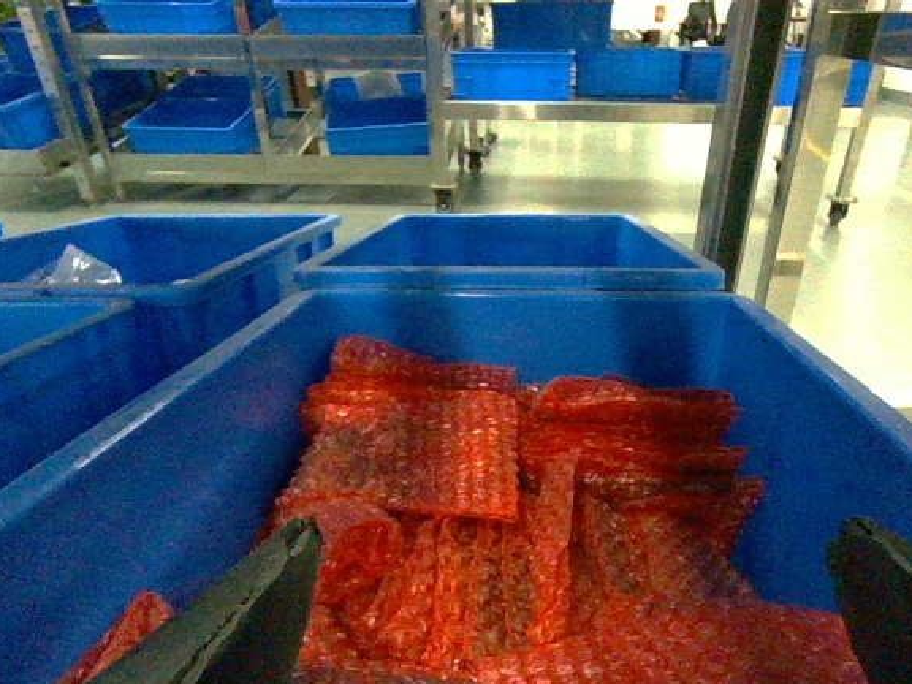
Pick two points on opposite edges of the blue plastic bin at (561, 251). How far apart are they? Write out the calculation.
Physical size ≈ 34.3 cm
Edges: (331, 251), (687, 251)
Size in the image = 687 - 331 = 356 px
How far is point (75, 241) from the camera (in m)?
0.843
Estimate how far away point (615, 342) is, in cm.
50.8
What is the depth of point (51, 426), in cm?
40.1
